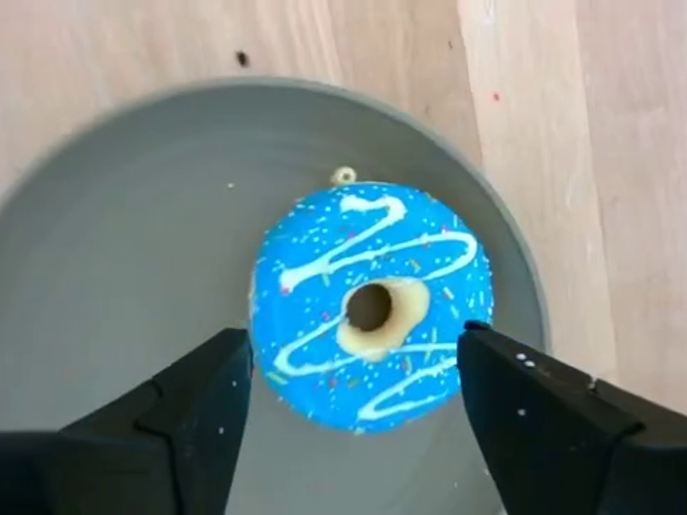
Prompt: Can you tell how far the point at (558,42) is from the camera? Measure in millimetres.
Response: roughly 178 mm

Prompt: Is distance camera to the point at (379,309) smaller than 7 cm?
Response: no

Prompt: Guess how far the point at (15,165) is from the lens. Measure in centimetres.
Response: roughly 14.2 cm

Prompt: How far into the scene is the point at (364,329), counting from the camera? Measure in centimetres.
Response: roughly 15.2 cm

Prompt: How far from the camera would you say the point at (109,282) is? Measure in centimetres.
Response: roughly 14.7 cm

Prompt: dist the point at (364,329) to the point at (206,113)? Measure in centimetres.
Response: roughly 8.5 cm

